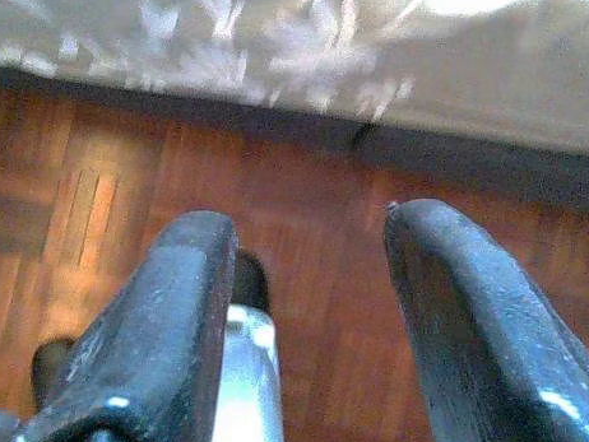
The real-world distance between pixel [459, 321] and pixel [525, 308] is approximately 9mm.
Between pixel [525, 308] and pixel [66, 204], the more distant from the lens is pixel [66, 204].
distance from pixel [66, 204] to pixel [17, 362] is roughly 217mm
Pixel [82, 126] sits 683mm from the camera.
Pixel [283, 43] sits 338mm from the camera.
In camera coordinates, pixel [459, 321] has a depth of 70mm.
